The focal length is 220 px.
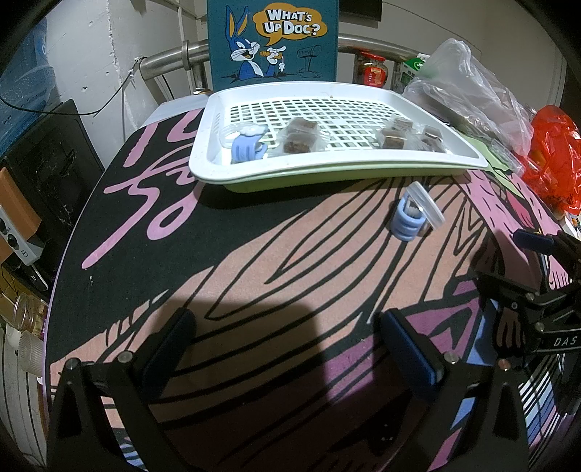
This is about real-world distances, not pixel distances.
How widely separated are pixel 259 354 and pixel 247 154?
0.469 ft

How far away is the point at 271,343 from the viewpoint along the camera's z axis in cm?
10.6

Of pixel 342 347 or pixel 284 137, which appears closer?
pixel 342 347

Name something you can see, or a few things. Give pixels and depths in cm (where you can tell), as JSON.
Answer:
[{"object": "white slotted tray", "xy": [363, 165], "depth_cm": 14.3}, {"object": "small blue mug-shaped toy", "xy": [247, 147], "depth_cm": 16.2}, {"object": "clear plastic bag", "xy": [468, 83]}, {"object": "red bag", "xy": [555, 159]}, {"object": "white round lid", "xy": [427, 203], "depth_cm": 12.7}, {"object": "blue cartoon-rabbit box", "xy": [272, 40]}]

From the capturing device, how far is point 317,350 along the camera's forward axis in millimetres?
103

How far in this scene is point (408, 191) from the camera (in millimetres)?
139

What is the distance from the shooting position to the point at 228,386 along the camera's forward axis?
91mm

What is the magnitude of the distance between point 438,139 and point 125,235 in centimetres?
33.9

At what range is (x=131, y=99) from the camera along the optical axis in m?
0.292

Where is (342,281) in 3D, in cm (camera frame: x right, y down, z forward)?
(3.2, 2.1, 12.7)

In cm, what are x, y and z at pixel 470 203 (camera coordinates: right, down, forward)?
(19.1, -4.3, 17.3)

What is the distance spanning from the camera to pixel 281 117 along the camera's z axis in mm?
246

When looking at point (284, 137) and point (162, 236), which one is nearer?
point (162, 236)

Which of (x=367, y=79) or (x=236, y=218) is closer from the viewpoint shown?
(x=236, y=218)

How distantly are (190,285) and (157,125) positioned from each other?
0.306 metres

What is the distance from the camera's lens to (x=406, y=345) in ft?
0.256

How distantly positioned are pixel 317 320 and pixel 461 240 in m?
0.139

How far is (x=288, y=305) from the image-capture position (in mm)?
119
